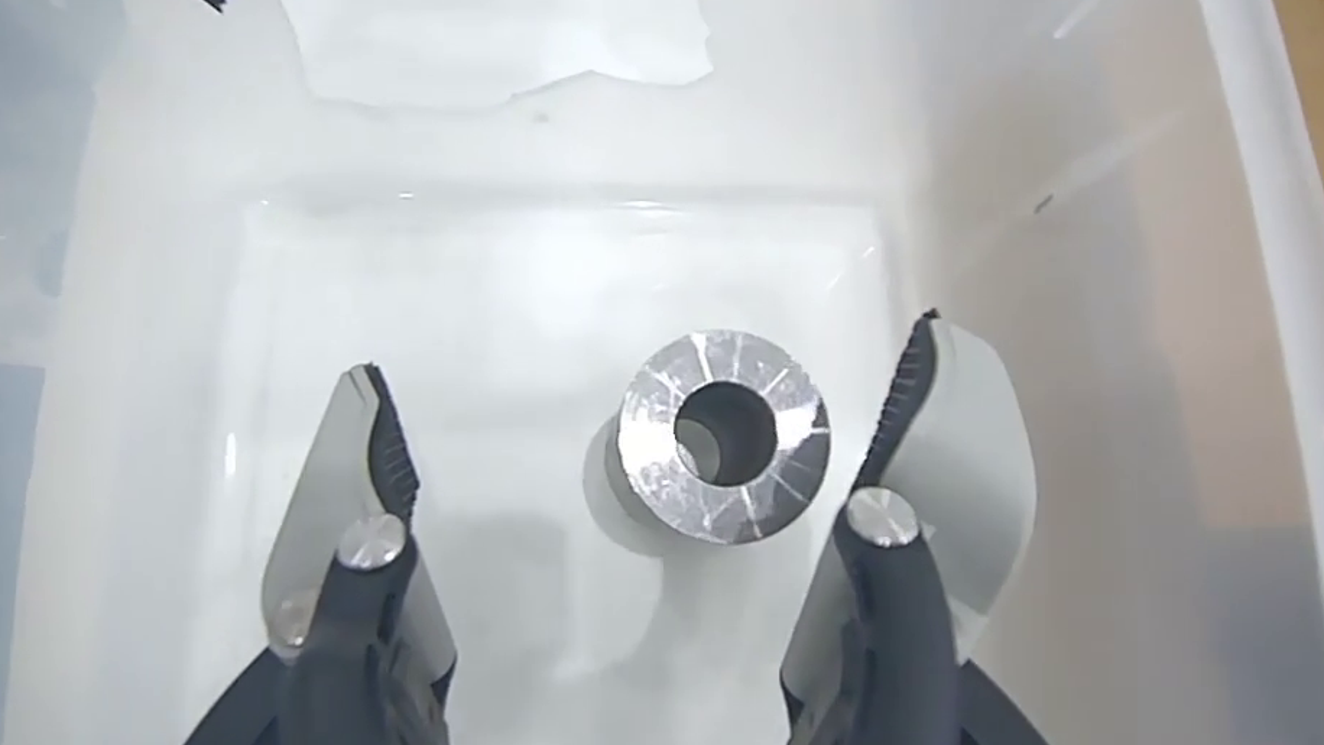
Not the length, the width: how wide is the silver bushing in cm? Digits only. 3.8
Estimate how far from the lens the silver bushing is. (in cm) Digits only. 11.9
